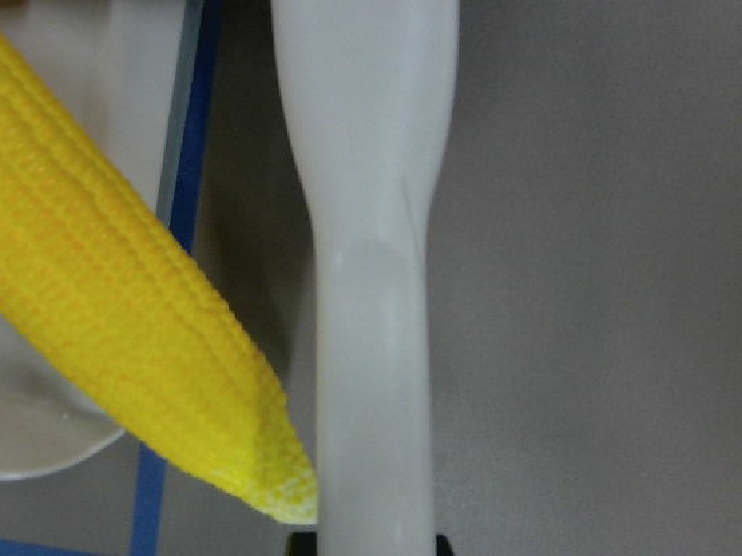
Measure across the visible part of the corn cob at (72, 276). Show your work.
Physical span ≈ 4.5 cm
Endpoints: (15, 325), (149, 211)
Span in the image = √((149 - 15)² + (325 - 211)²) = 176 px
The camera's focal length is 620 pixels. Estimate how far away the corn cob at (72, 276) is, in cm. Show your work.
Depth = focal length × physical span / span in the image = 620 × 4.5 / 176 = 15.9 cm
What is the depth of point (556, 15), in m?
0.185
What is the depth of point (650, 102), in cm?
19.1
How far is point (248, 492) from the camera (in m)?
0.175
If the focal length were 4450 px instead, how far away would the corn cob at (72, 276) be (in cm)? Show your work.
Depth = focal length × physical span / span in the image = 4450 × 4.5 / 176 = 113.8 cm
